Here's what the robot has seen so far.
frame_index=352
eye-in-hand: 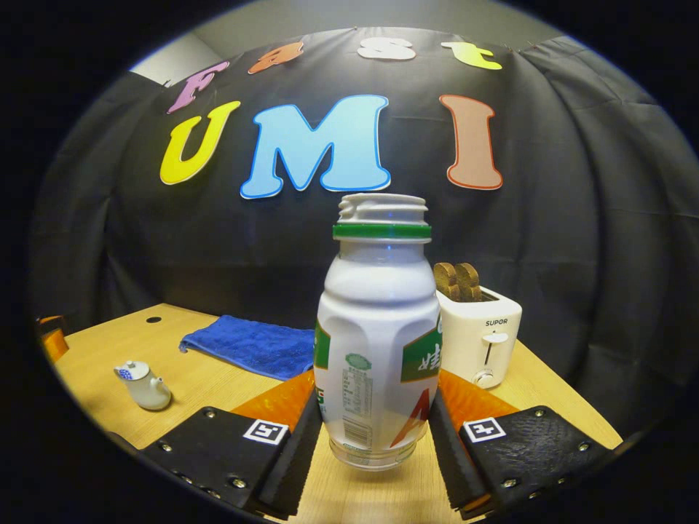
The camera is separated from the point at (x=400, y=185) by 18 in.
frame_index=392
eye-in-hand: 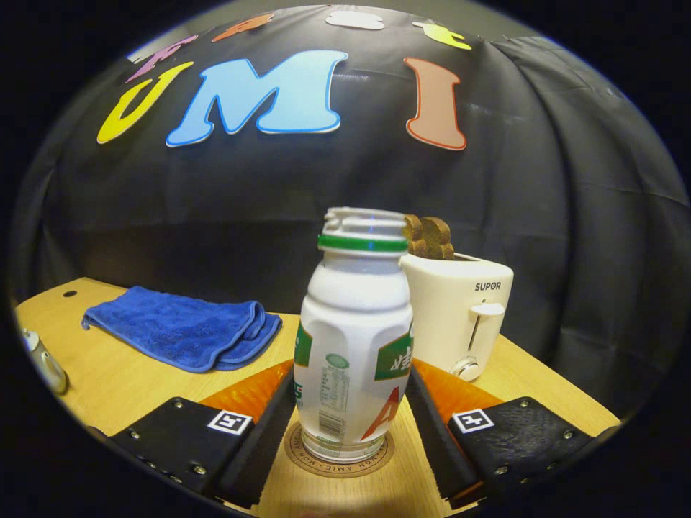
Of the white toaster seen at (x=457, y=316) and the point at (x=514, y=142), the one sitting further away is the point at (x=514, y=142).
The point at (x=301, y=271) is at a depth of 16 in.
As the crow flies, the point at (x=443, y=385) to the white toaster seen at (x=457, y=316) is 4 in.
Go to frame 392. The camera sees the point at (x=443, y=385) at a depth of 4 in.
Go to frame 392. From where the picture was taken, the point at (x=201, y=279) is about 15 in away.
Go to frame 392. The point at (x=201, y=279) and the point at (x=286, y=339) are 9 in apart.
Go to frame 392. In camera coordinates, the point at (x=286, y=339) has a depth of 13 in.
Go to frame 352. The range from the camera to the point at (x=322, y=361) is 4 in.
